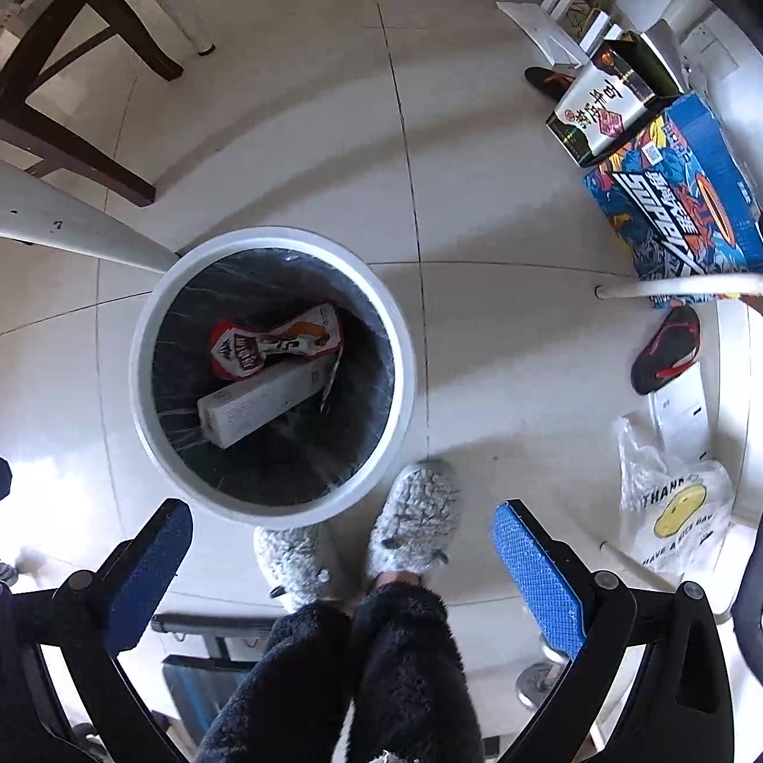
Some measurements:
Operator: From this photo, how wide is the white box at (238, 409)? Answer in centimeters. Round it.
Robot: 5 cm
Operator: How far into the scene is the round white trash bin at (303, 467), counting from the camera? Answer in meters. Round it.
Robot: 0.38 m
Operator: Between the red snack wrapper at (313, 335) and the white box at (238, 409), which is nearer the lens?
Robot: the white box
